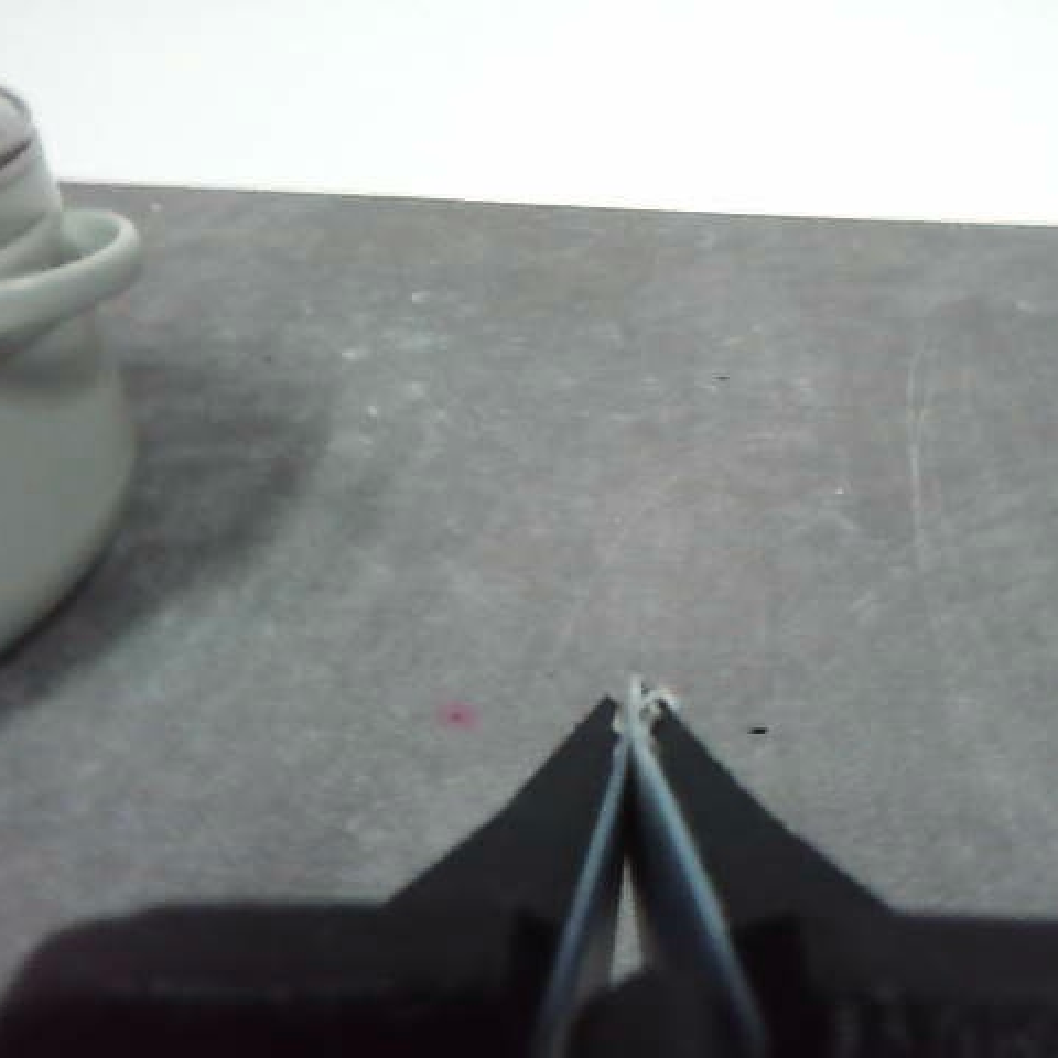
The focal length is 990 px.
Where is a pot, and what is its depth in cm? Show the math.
Position in the image: (29, 435)
Endpoints: (29, 117), (29, 624)
Apparent size = 624 - 117 = 507 px
Physical size ≈ 14.8 cm
Depth = focal length × physical size / apparent size = 990 × 14.8 / 507 = 28.9 cm
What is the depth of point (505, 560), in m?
0.360
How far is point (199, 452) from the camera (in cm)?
41.4
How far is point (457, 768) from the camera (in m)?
0.278
